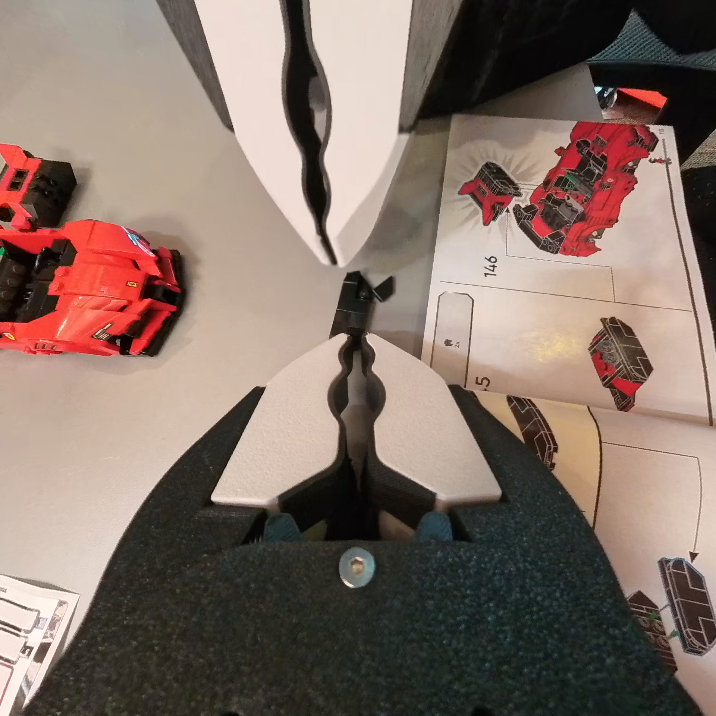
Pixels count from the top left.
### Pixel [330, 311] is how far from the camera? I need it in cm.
About 16.0cm

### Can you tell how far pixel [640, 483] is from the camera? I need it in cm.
About 10.6cm

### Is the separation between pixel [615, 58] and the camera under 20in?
Yes

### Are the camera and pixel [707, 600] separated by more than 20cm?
No

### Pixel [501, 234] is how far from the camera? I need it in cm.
About 16.1cm

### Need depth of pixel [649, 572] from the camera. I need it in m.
About 0.104m

